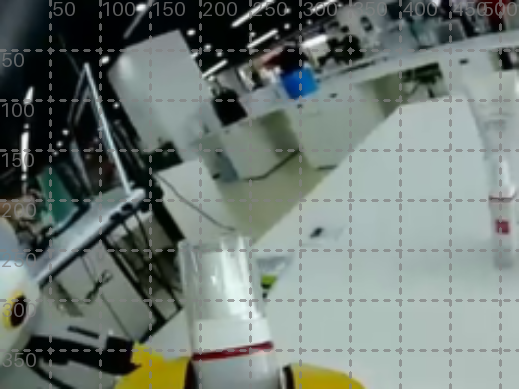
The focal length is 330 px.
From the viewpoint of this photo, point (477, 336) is 0.21 meters away.
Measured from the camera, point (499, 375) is 0.17 meters away.
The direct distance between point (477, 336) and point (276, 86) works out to 3.38 meters.
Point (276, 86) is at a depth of 3.35 meters.
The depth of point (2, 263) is 0.15 meters.
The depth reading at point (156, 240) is 2.06 meters.
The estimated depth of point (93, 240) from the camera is 0.46 meters.
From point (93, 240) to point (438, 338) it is 0.48 meters.
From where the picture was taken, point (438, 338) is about 0.24 meters away.
